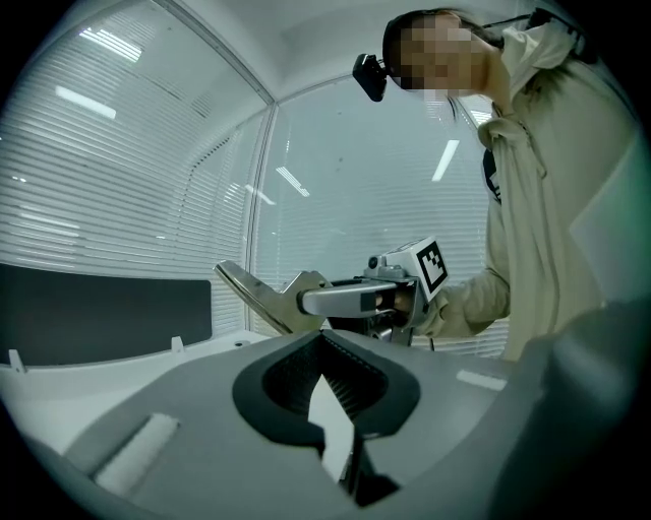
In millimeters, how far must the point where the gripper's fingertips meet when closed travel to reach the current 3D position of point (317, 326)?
63

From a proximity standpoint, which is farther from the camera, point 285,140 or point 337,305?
point 285,140

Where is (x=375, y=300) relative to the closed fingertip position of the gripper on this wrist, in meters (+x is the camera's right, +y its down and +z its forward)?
(0.045, -0.010, 0.046)

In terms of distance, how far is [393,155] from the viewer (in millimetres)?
528

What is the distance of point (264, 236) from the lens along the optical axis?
2.417 feet

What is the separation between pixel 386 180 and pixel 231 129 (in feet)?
2.697

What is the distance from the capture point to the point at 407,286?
6.41 inches

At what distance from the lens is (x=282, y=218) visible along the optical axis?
0.705 m

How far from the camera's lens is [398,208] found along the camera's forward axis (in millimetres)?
518

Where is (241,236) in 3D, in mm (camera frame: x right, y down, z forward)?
(-434, -120, 729)

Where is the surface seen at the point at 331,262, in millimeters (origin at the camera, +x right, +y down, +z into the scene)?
(21, 13, 605)

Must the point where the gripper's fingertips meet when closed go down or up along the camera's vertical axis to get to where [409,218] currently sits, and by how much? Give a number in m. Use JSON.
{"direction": "up", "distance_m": 0.199}

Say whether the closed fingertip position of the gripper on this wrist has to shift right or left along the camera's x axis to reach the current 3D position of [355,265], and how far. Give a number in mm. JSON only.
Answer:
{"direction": "right", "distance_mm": 103}

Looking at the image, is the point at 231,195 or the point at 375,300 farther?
the point at 231,195

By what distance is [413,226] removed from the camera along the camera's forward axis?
0.495 m

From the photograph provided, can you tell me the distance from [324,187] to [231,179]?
0.487 meters

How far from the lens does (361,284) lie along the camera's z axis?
0.164 meters

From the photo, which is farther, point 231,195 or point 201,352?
point 231,195

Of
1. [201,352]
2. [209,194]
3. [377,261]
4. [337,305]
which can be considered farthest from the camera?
[209,194]

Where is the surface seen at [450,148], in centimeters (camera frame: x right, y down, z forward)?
(50.2, -44.9, 43.7)

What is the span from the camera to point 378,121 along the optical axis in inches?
21.80

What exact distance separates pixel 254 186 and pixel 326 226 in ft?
1.629

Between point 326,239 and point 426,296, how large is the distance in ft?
1.619

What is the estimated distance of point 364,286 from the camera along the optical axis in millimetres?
154

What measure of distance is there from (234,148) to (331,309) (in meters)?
0.944

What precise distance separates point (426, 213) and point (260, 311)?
58.1cm

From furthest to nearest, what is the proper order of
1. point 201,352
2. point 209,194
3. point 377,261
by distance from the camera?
point 209,194 → point 201,352 → point 377,261
